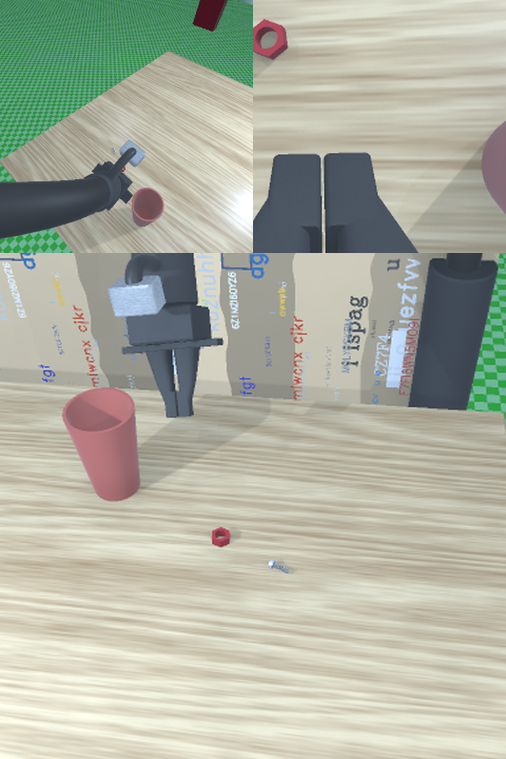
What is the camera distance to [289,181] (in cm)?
9.5

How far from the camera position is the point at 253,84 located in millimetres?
209

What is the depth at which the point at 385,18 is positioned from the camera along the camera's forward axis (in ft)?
0.684

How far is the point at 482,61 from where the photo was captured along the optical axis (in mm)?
206
